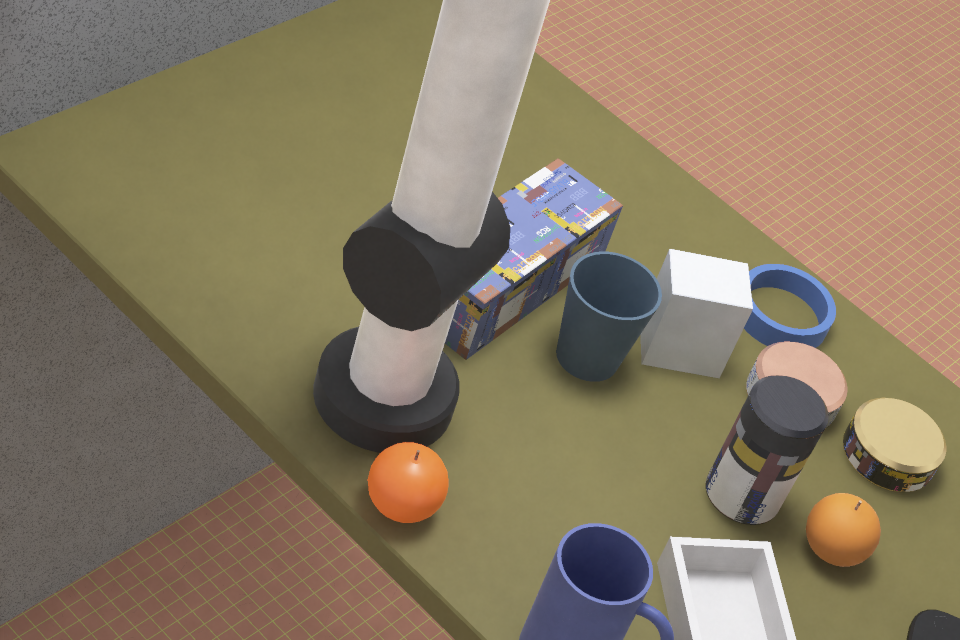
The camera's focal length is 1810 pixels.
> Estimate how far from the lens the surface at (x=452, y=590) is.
1.39 m
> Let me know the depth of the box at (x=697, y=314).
1.56 m
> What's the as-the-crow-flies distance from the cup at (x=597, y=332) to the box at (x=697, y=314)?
0.10 m
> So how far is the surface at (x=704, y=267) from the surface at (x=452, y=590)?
0.38 m
